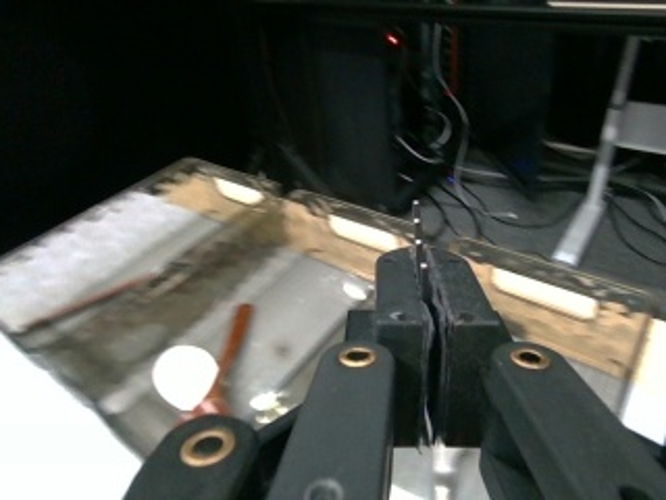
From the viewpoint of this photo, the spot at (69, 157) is 896 millimetres away.
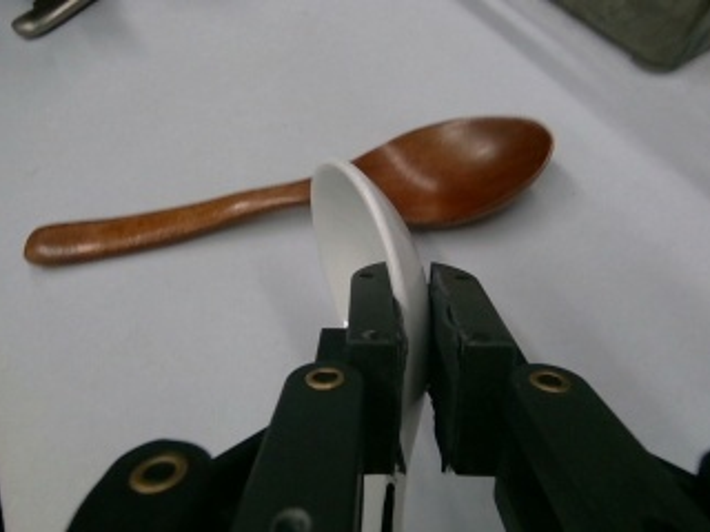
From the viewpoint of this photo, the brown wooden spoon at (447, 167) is 155 millimetres away.
